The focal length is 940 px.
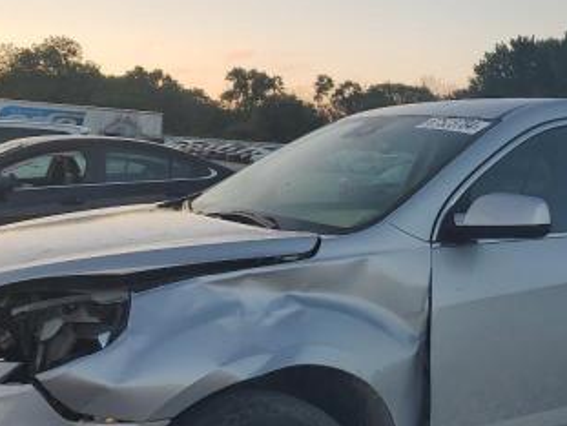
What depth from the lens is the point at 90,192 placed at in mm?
9395

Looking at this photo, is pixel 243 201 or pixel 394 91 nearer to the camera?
pixel 243 201

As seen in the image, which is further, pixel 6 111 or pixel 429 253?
pixel 6 111

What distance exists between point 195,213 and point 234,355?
1165 mm

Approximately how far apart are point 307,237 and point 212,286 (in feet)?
1.33

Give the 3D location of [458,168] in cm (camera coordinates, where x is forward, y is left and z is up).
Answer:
(350, -66, 17)

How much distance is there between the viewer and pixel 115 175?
31.6 ft

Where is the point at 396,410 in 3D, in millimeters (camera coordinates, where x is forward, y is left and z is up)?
(3173, -385, -674)

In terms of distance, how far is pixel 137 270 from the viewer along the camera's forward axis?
9.36ft

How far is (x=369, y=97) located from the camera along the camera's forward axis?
63844 mm

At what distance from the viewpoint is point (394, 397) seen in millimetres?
3154

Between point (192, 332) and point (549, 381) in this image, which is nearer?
point (192, 332)

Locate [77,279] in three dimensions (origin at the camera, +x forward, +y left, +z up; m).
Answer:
(2.82, 0.60, -0.20)

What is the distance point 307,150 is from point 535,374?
1.52 metres

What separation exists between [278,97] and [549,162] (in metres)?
75.2

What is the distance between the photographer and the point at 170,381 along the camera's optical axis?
8.98 ft

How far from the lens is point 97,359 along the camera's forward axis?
272 cm

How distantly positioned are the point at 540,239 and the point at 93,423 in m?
1.79

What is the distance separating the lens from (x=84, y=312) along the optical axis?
2841 mm

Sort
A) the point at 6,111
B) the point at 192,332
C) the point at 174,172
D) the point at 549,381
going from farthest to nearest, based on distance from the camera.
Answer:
the point at 6,111, the point at 174,172, the point at 549,381, the point at 192,332

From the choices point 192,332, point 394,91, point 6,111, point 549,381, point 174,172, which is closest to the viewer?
point 192,332

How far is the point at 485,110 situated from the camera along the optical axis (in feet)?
12.8

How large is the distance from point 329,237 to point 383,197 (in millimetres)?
382
